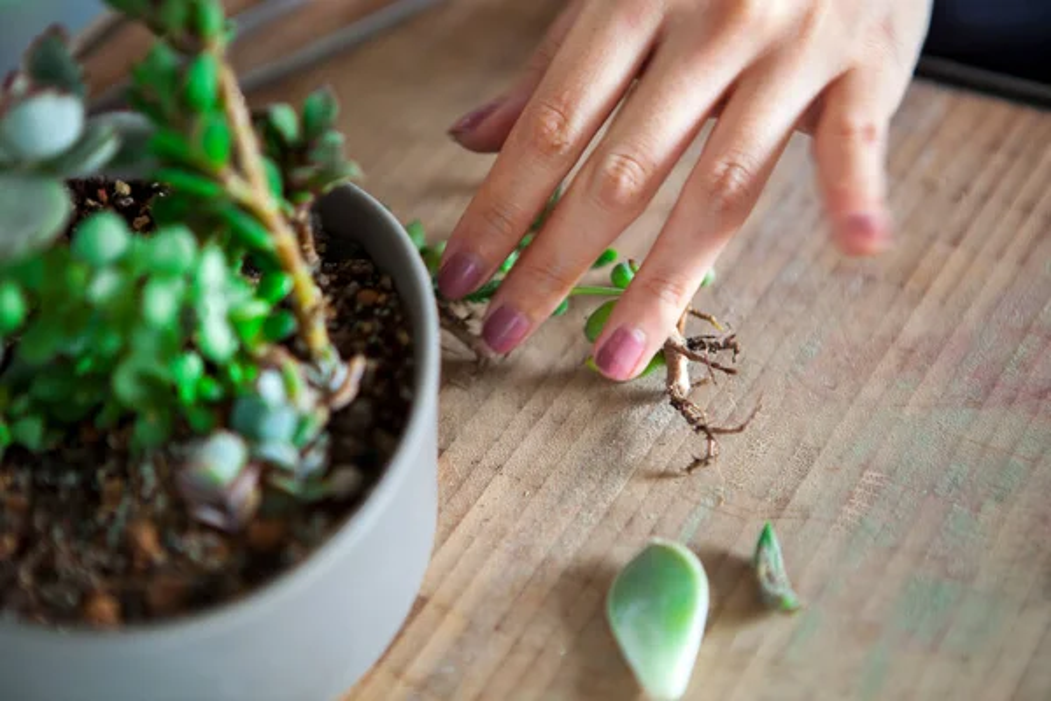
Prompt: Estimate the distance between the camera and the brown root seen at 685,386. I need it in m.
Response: ~0.367 metres

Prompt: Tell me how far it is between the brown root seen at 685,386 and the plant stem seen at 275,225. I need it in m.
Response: ~0.126 metres

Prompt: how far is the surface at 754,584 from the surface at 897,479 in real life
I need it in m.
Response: ~0.042 metres

